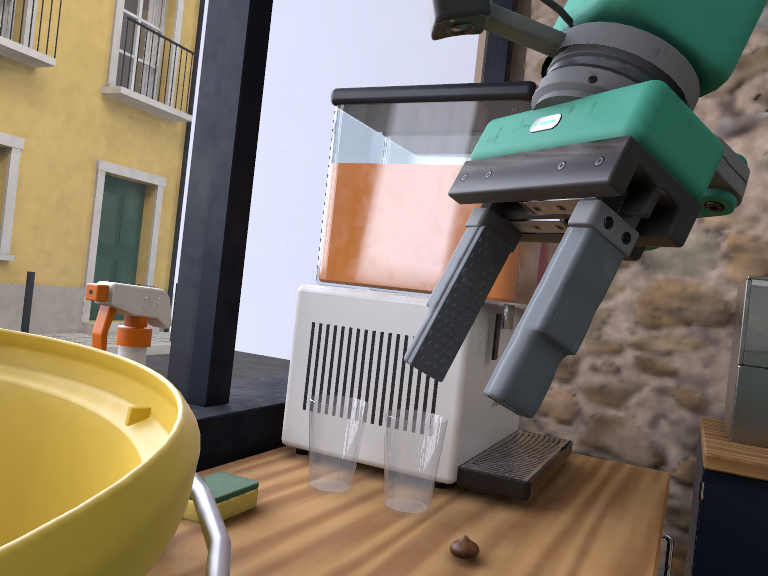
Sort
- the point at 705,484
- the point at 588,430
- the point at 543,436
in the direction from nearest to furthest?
1. the point at 543,436
2. the point at 705,484
3. the point at 588,430

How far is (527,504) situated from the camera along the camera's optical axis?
960mm

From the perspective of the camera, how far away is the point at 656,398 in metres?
2.17

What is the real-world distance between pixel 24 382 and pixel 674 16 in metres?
0.28

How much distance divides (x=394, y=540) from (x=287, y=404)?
0.38 metres

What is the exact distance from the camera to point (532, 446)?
1165 mm

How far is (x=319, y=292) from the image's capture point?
107.6 cm

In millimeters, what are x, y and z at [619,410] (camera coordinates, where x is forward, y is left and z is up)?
(2215, -799, -416)

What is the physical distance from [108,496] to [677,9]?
28.5 centimetres

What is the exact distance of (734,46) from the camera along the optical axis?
10.85 inches

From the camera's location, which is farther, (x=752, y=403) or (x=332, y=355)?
(x=752, y=403)

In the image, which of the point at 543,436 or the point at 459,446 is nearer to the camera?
the point at 459,446

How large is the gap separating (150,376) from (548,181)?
0.569 ft

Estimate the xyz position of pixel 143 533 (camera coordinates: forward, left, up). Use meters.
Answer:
(0.074, 0.027, -0.028)

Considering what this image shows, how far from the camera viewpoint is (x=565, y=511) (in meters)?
0.95

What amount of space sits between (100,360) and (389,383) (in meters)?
0.85

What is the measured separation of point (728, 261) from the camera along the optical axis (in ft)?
6.86

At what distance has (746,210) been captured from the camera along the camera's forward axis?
81.98 inches

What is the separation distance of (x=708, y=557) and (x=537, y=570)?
1.01 meters

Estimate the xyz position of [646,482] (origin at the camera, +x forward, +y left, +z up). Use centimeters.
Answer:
(116.6, -46.9, -34.7)

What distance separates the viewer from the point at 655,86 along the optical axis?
9.42 inches

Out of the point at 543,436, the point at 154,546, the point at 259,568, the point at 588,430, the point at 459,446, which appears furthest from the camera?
the point at 588,430

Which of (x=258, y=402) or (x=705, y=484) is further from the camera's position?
(x=705, y=484)
